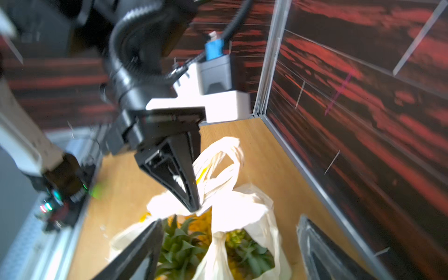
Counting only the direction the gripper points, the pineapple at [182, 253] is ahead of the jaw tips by 8.2 centimeters.
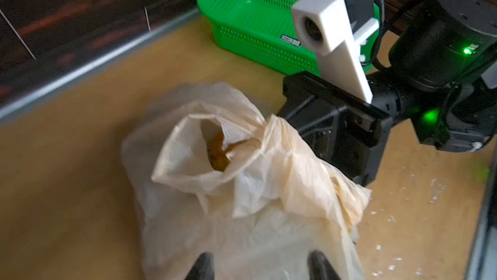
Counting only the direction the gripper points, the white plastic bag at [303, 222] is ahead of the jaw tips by 7.5 centimeters.
